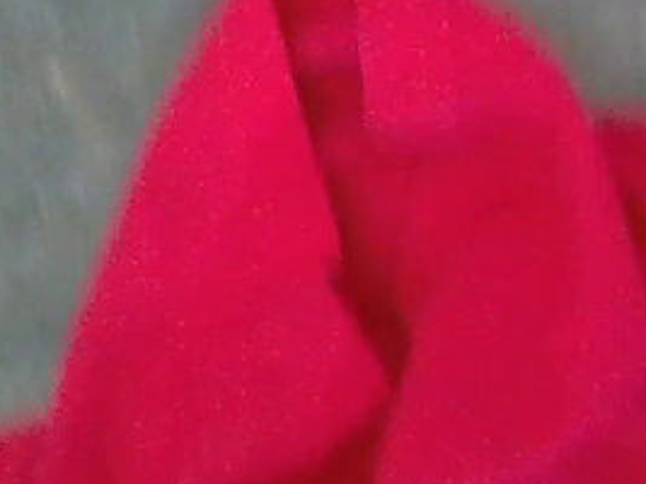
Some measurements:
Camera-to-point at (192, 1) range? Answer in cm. 26.3 centimeters.
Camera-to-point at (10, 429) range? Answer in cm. 27.1 centimeters.
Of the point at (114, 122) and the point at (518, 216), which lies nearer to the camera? The point at (518, 216).
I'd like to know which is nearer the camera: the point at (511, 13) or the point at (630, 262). The point at (630, 262).
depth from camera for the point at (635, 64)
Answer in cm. 23.1 centimeters.
